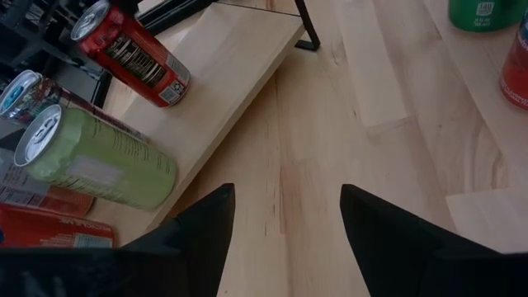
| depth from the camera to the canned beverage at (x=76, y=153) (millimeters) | 199 |
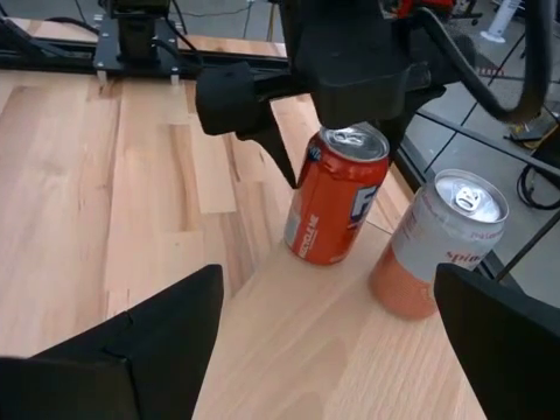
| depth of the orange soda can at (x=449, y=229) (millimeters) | 260 |
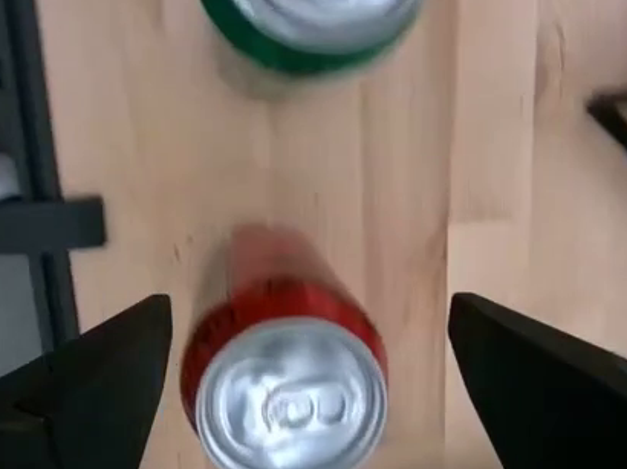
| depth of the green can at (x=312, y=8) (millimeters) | 117 |
